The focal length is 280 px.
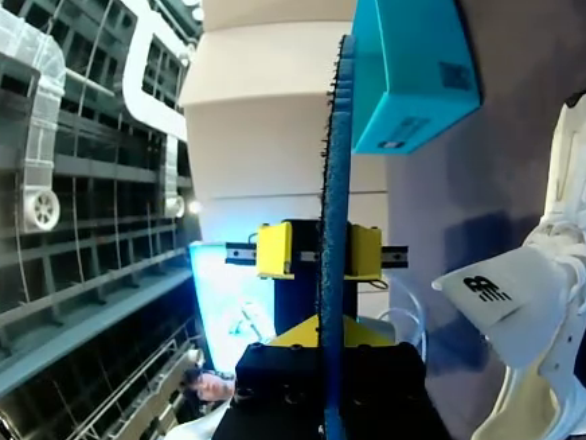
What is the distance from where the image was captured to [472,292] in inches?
4.26

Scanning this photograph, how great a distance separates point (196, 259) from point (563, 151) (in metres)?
1.80

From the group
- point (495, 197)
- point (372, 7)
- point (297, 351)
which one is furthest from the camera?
point (372, 7)

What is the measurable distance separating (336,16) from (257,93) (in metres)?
0.94

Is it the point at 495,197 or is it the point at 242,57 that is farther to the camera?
the point at 242,57

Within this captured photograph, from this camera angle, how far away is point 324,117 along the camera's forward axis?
1.67m

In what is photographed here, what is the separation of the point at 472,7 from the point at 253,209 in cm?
183.8

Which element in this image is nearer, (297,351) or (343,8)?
(297,351)

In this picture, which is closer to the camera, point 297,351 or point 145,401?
point 297,351

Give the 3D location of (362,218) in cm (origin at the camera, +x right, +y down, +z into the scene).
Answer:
(48.8, -0.9, 196.1)

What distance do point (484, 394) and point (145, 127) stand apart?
6.98 meters

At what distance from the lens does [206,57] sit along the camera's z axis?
5.643ft

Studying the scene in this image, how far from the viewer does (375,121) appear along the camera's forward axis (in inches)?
16.69

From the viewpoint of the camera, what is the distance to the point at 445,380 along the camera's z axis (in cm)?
42.8

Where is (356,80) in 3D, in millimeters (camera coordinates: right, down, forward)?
(160, -369, 668)

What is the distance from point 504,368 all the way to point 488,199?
0.23 meters

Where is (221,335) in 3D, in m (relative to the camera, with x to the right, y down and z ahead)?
(-0.531, 0.818, 1.863)

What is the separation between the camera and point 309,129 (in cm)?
171.9

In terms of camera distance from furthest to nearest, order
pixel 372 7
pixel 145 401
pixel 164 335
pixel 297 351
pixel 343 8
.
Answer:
1. pixel 164 335
2. pixel 145 401
3. pixel 343 8
4. pixel 372 7
5. pixel 297 351

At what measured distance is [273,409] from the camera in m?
0.07

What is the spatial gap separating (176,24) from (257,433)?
698.3 centimetres

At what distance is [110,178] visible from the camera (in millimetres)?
5015

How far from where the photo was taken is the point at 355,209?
194.7cm
